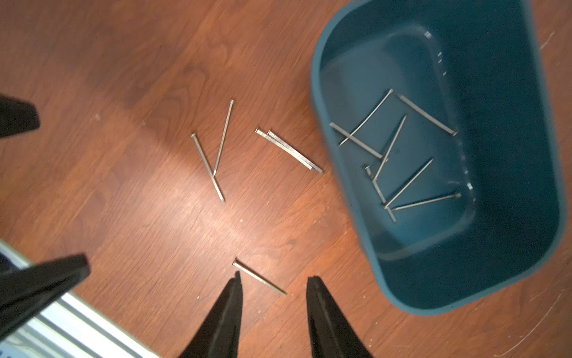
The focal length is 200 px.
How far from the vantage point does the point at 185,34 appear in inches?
7.53

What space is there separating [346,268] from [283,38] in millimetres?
244

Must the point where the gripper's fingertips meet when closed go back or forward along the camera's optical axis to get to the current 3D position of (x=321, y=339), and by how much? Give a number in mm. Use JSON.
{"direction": "back", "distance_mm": 20}

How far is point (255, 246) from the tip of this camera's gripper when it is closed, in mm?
138

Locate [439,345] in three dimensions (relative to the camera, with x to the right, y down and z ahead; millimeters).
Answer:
(214, 208, 263)

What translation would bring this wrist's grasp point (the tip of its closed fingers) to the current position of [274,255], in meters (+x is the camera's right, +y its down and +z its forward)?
(-0.004, 0.035, 0.136)

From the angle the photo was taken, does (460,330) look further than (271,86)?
Yes

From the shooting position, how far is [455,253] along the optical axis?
0.21 metres

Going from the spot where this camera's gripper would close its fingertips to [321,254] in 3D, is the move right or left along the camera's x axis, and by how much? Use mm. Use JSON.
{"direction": "right", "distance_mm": 51}

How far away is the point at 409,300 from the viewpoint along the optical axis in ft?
0.59

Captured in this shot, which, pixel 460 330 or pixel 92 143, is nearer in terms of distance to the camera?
pixel 92 143

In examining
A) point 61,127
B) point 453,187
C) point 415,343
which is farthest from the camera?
point 415,343

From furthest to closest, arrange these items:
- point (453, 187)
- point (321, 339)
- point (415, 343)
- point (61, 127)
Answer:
point (415, 343), point (453, 187), point (61, 127), point (321, 339)

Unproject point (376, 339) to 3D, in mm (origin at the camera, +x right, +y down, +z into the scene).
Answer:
(127, 195, 256)

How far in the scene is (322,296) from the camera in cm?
8.2

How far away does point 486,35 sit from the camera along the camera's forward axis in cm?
16.5

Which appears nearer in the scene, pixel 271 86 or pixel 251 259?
pixel 271 86

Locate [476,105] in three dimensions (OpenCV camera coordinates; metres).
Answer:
(0.191, -0.063, 0.191)

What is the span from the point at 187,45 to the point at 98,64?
85 mm

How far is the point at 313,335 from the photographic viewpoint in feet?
0.27

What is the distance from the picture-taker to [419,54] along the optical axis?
0.20 m

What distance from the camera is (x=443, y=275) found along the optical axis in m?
0.20

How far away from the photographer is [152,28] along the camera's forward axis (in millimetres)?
188

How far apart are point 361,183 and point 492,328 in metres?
0.27

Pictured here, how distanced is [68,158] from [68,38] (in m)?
0.10

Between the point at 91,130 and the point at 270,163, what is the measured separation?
0.18m

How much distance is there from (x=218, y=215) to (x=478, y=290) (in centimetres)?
25.0
